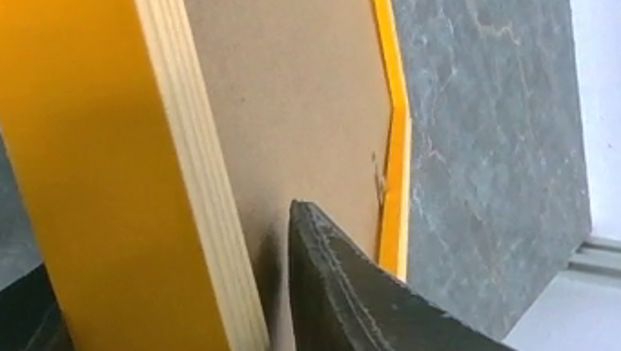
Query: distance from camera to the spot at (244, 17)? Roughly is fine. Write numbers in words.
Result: one hundred fifty millimetres
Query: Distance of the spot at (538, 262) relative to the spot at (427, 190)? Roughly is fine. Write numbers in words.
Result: one hundred seventy-five millimetres
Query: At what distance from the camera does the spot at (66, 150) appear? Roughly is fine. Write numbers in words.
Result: eighty millimetres
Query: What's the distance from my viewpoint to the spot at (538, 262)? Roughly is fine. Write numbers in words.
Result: six hundred eleven millimetres
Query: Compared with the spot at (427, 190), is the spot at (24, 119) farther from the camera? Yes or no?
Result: no
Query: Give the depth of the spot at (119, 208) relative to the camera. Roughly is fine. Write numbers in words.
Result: eighty-two millimetres
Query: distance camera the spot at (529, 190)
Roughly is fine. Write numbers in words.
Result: five hundred eighty-nine millimetres
